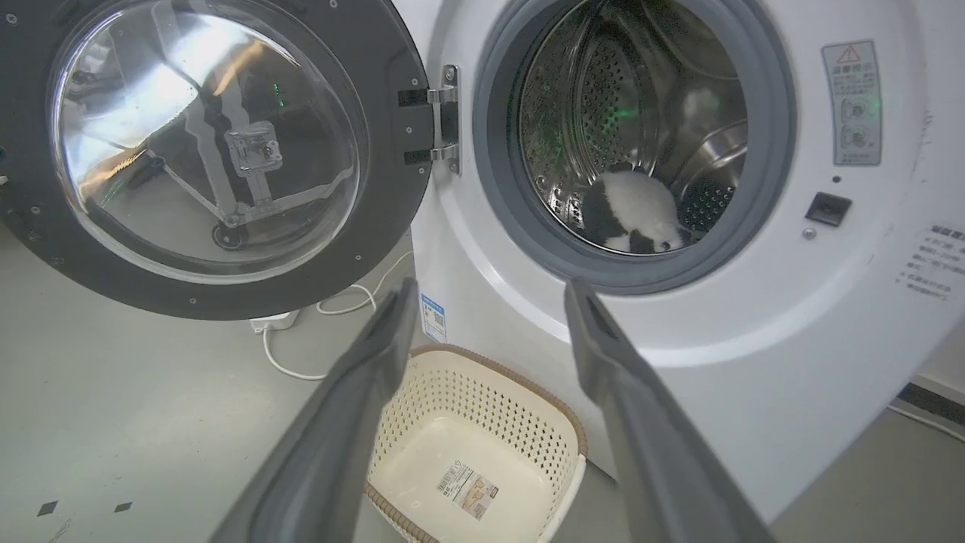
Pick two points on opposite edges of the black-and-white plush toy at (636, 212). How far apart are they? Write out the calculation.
Real size ≈ 14.9 cm
Endpoints: (582, 212), (676, 212)
Apparent size = 676 − 582 = 94 px
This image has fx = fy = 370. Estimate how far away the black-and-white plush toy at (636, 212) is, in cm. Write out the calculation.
Distance from the camera = focal length × real size / apparent size = 370 × 14.9 / 94 = 58.6 cm
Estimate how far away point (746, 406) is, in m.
0.350
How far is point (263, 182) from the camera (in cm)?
39.0
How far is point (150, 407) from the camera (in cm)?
68.4
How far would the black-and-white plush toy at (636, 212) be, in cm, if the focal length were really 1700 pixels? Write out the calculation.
Distance from the camera = focal length × real size / apparent size = 1700 × 14.9 / 94 = 269.5 cm
